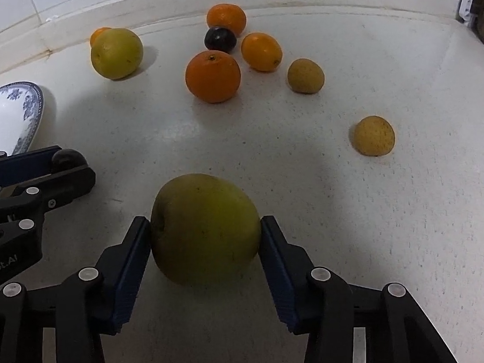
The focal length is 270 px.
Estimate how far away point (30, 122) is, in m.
0.206
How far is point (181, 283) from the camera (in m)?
0.100
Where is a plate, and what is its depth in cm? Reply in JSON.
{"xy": [3, 120], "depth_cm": 23.2}
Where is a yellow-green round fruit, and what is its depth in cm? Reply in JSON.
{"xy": [205, 224], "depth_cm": 9.2}
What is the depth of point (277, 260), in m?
0.081
